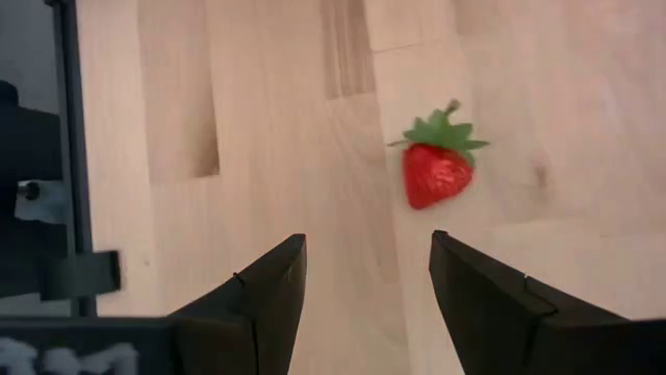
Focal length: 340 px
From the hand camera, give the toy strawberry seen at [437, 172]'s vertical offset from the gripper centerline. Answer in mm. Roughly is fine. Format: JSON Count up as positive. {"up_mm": 12}
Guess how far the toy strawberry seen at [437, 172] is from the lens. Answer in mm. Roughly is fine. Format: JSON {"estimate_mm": 144}
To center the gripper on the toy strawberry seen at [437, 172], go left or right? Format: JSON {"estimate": "right"}
